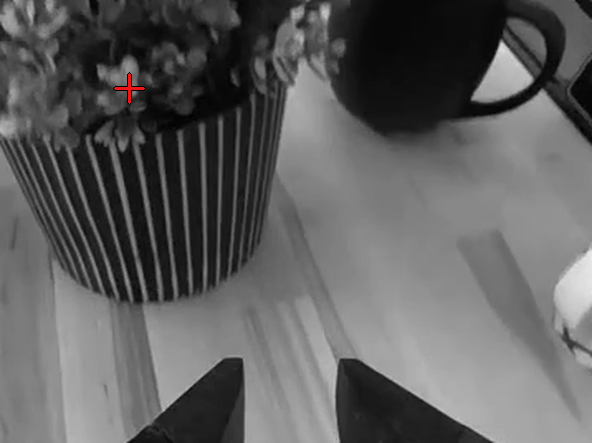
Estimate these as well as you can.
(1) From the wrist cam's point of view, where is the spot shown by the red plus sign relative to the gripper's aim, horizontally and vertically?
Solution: Left 4.5 centimetres, up 5.8 centimetres.
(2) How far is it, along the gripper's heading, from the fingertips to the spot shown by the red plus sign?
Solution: 6.9 centimetres.
